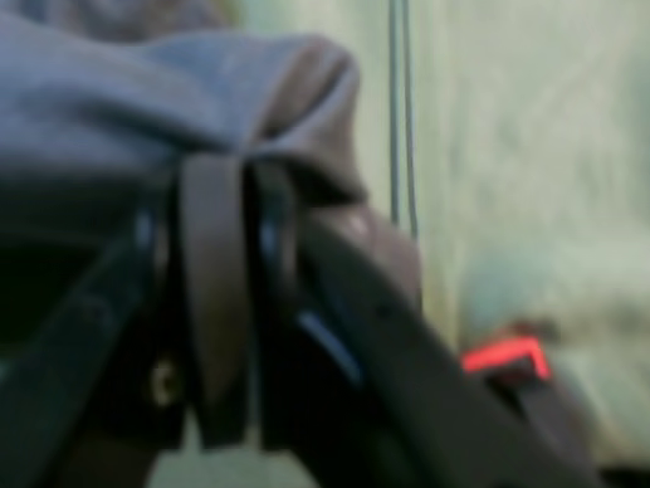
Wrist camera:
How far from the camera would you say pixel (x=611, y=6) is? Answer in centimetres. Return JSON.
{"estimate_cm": 27.2}
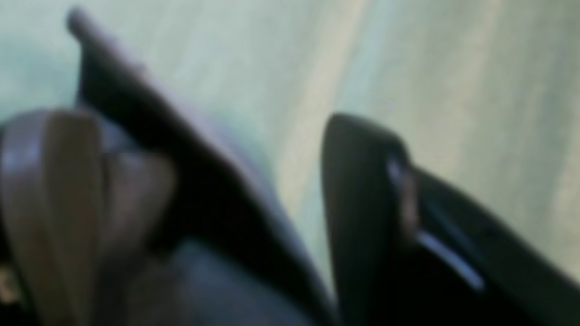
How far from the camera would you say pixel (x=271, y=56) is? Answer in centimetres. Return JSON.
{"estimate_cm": 14.4}
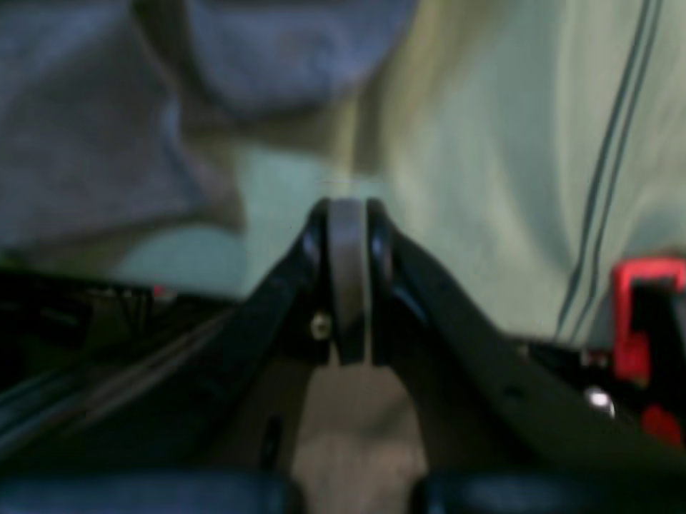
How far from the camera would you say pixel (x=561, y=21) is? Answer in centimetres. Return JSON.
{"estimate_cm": 17.2}
